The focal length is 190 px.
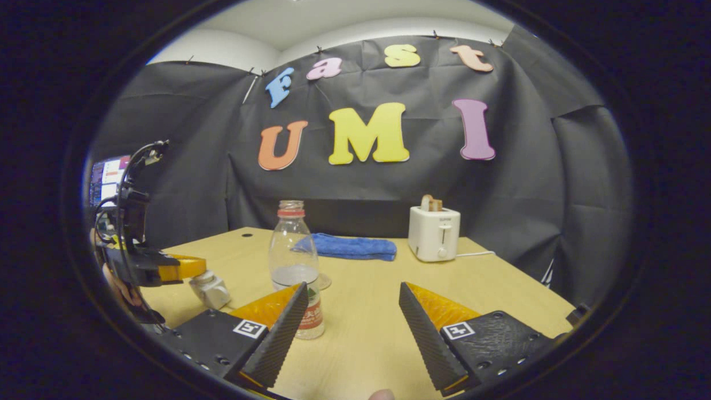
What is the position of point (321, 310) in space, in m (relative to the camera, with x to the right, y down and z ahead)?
(-0.046, 0.166, 0.201)

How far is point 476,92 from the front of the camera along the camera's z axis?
0.530m

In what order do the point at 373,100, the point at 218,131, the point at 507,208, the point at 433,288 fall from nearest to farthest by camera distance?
the point at 433,288
the point at 507,208
the point at 373,100
the point at 218,131

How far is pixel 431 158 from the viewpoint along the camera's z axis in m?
0.629

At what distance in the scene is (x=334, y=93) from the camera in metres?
0.788

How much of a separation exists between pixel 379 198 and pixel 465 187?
34.2 centimetres

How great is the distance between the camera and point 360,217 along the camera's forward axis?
739mm

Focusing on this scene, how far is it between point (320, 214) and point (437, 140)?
0.592 meters

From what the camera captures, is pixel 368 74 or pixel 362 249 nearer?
pixel 362 249

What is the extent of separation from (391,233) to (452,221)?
31.8 cm

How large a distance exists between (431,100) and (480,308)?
2.703 feet

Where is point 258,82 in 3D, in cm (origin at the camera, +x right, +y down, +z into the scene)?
(-80.1, -110.7, 104.2)

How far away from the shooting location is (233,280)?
12.92 inches

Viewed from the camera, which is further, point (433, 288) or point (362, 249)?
point (362, 249)

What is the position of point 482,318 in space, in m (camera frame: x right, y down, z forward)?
(0.068, 0.071, 0.059)

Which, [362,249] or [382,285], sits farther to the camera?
[362,249]

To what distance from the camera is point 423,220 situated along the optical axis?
1.579 ft

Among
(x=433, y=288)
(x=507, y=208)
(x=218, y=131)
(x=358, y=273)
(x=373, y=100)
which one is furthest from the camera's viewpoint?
(x=218, y=131)

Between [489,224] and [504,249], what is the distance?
14.6cm

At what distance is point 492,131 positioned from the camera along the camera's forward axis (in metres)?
0.520

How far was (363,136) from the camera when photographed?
2.374 ft

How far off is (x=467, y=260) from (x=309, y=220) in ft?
2.151

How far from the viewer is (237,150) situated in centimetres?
97.5
